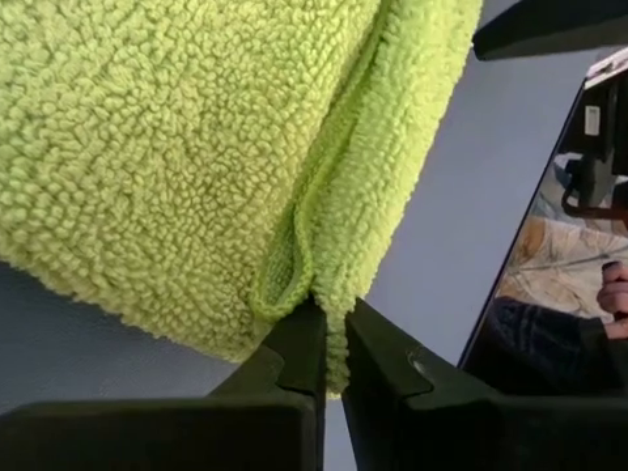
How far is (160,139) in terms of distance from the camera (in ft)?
0.28

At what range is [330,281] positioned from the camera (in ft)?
0.31

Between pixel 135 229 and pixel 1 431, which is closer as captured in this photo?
pixel 1 431

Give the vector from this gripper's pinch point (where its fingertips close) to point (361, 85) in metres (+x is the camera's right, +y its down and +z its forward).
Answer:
(0.008, -0.059, 0.001)

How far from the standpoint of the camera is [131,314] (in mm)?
90

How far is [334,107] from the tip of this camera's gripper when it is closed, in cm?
5.4

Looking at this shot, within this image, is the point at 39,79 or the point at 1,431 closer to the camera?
the point at 1,431

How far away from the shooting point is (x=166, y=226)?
92mm

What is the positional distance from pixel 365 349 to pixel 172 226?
0.05 meters

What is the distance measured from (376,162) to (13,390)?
0.10 meters

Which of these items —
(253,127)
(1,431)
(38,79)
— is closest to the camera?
(1,431)

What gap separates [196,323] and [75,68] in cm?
6.0

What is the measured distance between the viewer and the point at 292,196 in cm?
10.9

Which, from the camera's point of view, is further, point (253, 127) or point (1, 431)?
point (253, 127)

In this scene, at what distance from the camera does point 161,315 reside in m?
0.10

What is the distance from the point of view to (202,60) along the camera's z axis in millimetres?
89

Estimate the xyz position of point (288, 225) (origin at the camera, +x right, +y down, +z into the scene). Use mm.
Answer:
(-7, -2, 108)

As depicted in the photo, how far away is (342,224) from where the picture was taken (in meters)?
0.10

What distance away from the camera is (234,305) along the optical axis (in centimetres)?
10.6

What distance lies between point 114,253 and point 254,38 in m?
0.06

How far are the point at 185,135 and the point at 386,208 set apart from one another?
0.162ft

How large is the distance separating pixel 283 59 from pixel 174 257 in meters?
0.05

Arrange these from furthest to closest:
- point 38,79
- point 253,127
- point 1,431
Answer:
point 253,127
point 38,79
point 1,431

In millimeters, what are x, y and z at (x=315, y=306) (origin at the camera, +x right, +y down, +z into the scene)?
(0, 16, 94)

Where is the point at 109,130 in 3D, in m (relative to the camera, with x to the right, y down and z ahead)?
(-0.040, -0.020, 0.080)

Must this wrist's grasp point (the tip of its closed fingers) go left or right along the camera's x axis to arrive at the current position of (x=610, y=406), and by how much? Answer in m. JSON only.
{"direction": "right", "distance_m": 0.021}
